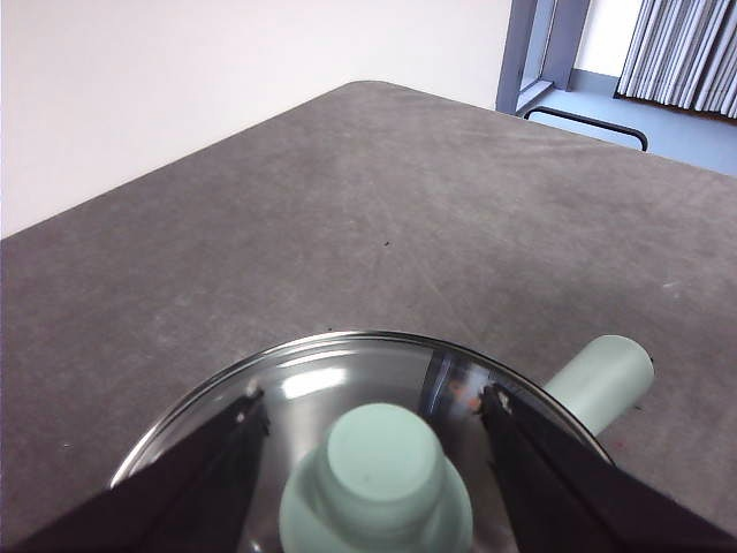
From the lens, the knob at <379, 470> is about 11.9cm away.
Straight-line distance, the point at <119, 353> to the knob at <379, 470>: 33.1cm.
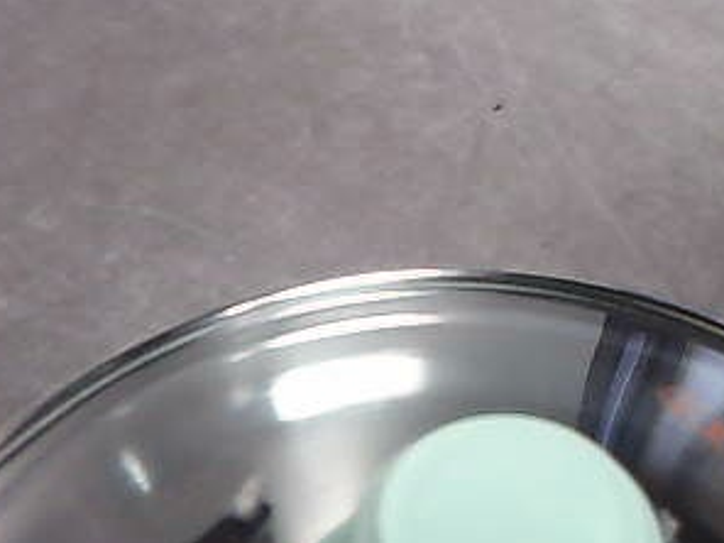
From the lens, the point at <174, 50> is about 51.4cm away.
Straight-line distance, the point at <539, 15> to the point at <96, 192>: 23.4cm.
